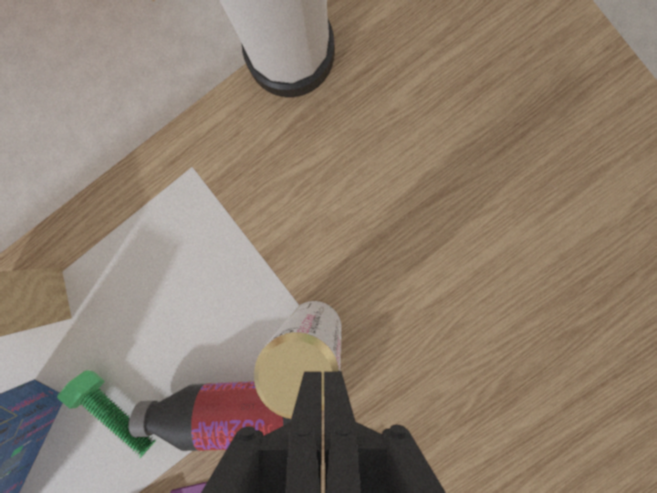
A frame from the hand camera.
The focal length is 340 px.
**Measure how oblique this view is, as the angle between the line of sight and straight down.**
3°.

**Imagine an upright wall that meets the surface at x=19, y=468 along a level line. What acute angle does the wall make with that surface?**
0°.

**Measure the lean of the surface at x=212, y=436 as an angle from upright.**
79°.

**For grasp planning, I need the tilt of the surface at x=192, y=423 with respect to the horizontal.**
14°.

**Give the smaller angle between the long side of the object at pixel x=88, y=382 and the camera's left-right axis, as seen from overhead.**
40°.

